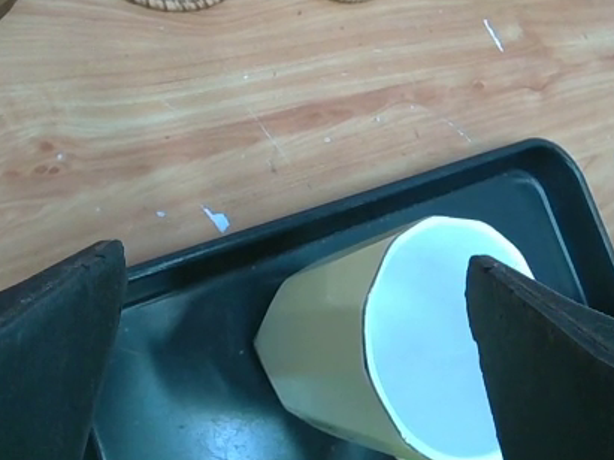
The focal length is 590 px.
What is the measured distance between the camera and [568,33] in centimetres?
45.0

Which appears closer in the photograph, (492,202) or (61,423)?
(61,423)

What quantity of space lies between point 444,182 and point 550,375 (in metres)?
0.24

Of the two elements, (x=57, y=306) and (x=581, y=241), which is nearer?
(x=57, y=306)

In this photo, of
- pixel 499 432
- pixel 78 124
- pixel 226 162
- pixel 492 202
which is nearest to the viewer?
pixel 499 432

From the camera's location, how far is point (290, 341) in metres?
0.23

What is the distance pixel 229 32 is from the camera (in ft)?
1.00

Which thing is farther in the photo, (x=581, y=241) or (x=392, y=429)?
(x=581, y=241)

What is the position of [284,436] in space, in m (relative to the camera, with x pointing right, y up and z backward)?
(-0.011, -0.096, -0.278)

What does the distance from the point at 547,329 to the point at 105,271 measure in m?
0.09

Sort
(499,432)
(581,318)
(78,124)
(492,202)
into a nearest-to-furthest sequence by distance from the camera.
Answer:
1. (581,318)
2. (499,432)
3. (78,124)
4. (492,202)

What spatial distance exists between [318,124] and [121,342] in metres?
0.15

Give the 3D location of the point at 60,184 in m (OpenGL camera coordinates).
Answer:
(-0.108, 0.020, -0.251)

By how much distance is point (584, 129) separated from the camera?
0.43 m

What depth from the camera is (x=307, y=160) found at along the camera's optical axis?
31.4 centimetres

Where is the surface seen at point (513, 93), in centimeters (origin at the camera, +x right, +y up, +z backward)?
(14.4, 9.6, -40.4)

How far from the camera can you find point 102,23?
273mm

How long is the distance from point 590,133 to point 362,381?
343 millimetres

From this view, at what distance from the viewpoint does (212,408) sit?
0.868 feet

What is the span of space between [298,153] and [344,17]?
9.7cm

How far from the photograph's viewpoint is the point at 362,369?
0.18 metres

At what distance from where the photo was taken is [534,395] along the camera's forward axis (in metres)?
0.11

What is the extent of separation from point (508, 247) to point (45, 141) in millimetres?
197
